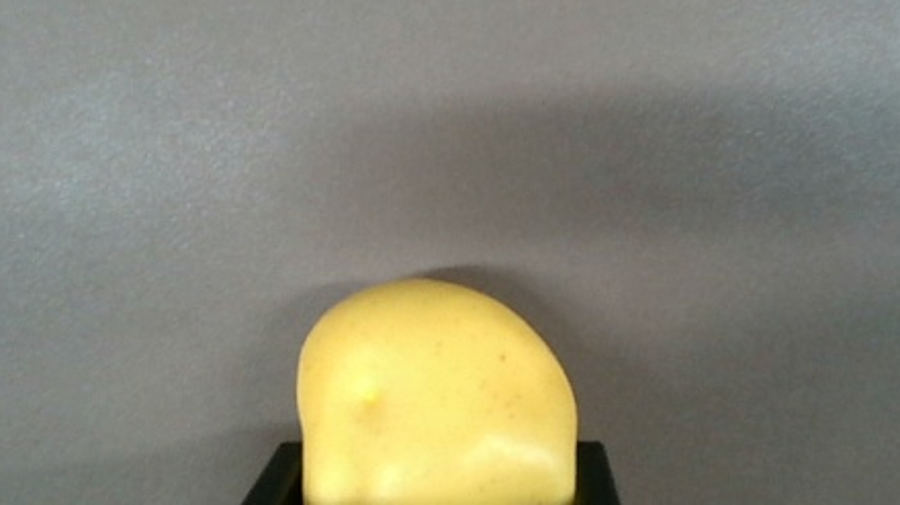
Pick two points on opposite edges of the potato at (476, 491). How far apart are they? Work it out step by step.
True size ≈ 4.6 cm
Edge pixels: (303, 488), (575, 494)
Size in the image = √((575 − 303)² + (494 − 488)²) = 272 px
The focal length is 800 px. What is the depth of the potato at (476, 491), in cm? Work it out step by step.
Depth = focal length × true size ÷ size in the image = 800 × 4.6 ÷ 272 = 13.5 cm
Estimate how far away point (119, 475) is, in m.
0.16
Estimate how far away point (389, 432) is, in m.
0.13
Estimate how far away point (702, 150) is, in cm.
16.4
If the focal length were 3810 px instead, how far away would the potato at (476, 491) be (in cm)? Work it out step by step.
Depth = focal length × true size ÷ size in the image = 3810 × 4.6 ÷ 272 = 64.4 cm
